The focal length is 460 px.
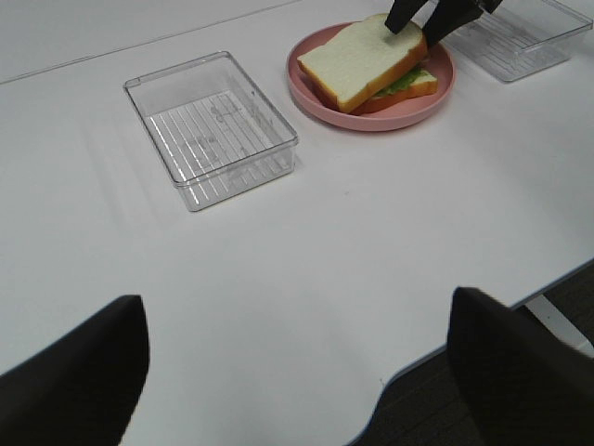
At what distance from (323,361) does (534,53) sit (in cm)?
47.4

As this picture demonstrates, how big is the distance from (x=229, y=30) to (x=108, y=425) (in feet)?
2.218

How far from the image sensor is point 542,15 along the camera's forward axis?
61.4 cm

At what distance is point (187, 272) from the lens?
1.373 feet

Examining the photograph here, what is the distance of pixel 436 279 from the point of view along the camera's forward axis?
16.04 inches

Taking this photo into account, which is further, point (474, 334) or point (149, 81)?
point (149, 81)

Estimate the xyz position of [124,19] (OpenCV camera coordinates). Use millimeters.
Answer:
(-266, -285, 723)

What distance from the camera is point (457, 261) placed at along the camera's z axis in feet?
1.375

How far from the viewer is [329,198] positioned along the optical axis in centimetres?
47.4

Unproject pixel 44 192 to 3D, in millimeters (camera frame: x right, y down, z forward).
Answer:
(-265, -10, 488)

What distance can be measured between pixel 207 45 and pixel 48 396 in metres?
0.656

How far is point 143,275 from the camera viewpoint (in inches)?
16.46

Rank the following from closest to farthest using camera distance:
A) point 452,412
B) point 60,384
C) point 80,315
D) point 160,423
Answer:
point 60,384
point 160,423
point 80,315
point 452,412

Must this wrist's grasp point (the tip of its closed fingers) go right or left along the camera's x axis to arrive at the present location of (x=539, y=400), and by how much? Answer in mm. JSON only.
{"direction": "right", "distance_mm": 43}

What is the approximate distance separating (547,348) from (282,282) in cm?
33.1

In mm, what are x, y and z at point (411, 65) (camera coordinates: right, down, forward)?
(139, -164, 551)

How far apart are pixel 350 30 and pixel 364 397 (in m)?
0.440

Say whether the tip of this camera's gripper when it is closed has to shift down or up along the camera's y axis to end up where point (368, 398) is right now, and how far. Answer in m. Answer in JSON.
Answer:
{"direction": "down", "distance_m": 0.114}

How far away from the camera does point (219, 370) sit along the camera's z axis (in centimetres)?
36.0

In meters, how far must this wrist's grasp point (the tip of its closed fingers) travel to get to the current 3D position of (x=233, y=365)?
0.264

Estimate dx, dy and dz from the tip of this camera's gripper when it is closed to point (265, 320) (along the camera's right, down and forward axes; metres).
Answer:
(-0.025, 0.067, 0.265)

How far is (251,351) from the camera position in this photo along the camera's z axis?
0.369 metres

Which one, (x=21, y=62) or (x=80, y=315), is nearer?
(x=80, y=315)

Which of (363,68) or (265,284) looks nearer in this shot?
(265,284)

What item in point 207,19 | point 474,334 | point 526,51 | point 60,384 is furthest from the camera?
point 207,19

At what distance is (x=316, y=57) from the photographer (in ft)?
1.818

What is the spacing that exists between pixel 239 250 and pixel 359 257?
113 millimetres
